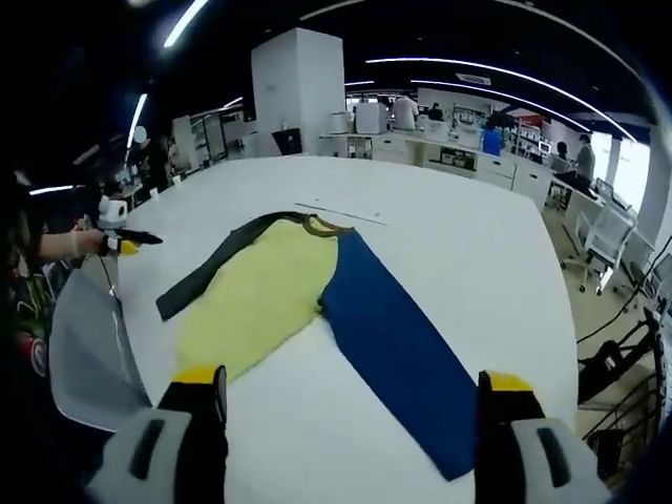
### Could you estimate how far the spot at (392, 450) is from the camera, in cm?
roughly 16.1 centimeters

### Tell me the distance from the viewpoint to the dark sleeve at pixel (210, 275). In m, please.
roughly 0.375 meters

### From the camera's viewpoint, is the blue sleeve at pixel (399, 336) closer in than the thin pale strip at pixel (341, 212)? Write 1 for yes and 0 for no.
1

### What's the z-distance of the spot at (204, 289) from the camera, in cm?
roughly 35.5 centimeters

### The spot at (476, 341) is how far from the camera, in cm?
roughly 25.1 centimeters

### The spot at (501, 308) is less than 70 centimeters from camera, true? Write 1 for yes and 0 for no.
1

